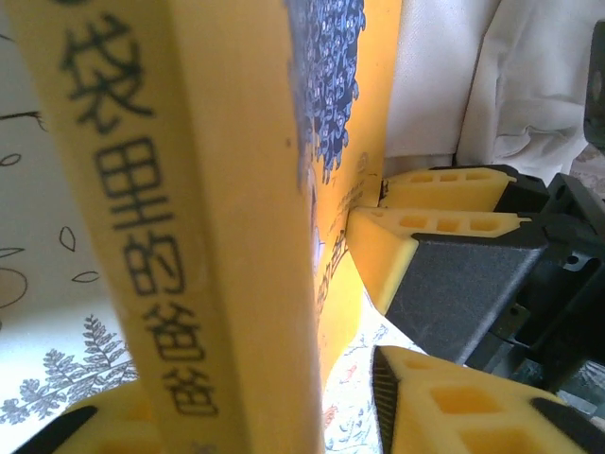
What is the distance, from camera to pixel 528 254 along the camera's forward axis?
10.8 centimetres

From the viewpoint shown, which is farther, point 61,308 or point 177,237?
point 61,308

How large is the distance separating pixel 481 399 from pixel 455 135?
0.488 ft

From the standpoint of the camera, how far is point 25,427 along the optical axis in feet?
0.324

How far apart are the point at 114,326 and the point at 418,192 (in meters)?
0.129

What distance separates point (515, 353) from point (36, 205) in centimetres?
15.1

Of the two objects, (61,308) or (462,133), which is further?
(462,133)

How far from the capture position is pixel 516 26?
6.38 inches

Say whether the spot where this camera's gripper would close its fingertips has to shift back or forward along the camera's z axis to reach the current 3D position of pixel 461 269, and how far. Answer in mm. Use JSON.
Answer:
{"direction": "forward", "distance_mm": 24}

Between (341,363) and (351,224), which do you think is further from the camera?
(341,363)

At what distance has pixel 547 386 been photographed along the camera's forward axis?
11.7cm

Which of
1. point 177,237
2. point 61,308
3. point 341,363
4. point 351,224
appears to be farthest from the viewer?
point 341,363

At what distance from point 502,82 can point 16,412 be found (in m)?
0.228

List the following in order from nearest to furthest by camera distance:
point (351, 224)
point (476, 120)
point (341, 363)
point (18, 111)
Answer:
point (18, 111)
point (351, 224)
point (476, 120)
point (341, 363)

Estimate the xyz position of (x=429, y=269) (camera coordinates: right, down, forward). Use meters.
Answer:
(0.041, 0.014, 0.122)

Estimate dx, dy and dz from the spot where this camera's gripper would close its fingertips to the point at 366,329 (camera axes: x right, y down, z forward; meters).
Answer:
(0.040, 0.036, 0.159)

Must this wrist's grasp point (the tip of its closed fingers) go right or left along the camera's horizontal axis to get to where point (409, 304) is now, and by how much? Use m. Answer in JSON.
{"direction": "right", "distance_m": 0.035}

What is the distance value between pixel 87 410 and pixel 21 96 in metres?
0.062

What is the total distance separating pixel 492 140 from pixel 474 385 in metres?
0.153

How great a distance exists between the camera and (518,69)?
182mm

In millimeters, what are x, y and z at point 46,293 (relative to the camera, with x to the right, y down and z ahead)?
(-64, 16, 90)

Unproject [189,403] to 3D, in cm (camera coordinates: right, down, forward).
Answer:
(-1.4, 2.1, 4.4)

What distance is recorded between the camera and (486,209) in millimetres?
158

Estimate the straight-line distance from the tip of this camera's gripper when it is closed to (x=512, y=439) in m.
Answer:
0.047

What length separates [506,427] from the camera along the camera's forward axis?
0.057 metres

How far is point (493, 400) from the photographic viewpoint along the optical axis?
6.5 centimetres

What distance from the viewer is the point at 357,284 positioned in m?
0.188
